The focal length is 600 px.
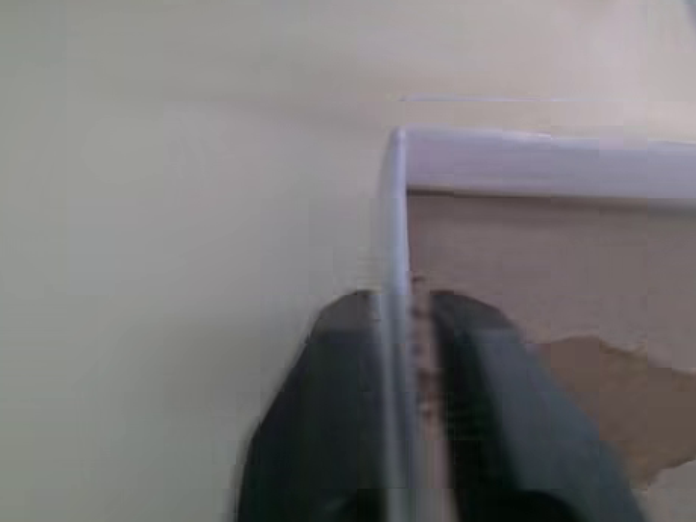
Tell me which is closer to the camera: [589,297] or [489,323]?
[489,323]

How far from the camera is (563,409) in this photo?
0.217 feet

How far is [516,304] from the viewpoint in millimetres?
116

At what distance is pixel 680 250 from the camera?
12.8 centimetres

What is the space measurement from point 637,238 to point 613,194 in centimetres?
1.1

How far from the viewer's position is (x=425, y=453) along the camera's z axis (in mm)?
75

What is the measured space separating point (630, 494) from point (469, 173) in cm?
7.6

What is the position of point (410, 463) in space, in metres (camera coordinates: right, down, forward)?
(0.008, 0.025, 0.074)

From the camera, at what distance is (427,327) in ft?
0.28

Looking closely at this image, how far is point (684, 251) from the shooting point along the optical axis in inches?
5.04

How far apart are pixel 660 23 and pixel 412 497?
181mm

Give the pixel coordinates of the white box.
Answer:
[599, 164]

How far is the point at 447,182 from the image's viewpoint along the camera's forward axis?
0.404 feet

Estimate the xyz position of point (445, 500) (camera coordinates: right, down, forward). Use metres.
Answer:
(0.012, 0.029, 0.071)

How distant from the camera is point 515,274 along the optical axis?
119mm

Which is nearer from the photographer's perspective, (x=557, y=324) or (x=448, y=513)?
(x=448, y=513)

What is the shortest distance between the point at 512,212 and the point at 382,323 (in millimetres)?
51
